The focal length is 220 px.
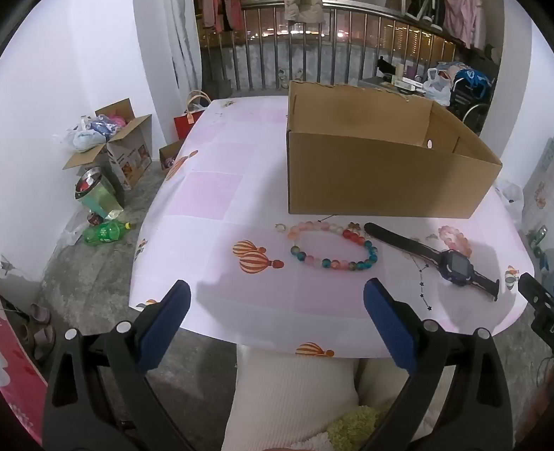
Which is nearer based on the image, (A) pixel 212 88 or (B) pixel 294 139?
(B) pixel 294 139

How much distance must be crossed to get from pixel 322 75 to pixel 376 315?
2.418 m

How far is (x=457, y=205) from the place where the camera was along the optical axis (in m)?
0.230

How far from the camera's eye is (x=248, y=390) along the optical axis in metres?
0.181

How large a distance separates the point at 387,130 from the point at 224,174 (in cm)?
32.6

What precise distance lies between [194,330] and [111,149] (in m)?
1.141

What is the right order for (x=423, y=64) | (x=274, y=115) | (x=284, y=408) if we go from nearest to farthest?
(x=284, y=408) → (x=274, y=115) → (x=423, y=64)

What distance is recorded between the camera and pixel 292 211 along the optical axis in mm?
268

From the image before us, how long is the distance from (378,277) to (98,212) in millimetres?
1242

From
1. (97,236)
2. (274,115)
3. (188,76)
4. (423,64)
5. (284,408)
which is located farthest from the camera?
(423,64)

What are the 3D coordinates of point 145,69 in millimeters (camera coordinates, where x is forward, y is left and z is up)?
(757, 688, 812)

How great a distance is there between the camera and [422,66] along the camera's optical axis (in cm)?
142.2

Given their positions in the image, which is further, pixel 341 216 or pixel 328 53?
pixel 328 53

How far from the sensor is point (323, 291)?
0.680 feet

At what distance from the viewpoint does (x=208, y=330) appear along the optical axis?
18.9cm

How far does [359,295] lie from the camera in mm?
202

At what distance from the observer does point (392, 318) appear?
73mm

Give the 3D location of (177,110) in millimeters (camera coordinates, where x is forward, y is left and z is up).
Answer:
(1150, 638, 734)

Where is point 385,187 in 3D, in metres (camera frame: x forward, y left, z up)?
(0.221, -0.122, 0.043)

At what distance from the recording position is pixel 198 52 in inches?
38.38

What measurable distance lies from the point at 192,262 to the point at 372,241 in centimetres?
21.1

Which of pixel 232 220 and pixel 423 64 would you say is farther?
pixel 423 64

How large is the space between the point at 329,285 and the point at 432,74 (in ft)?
4.650
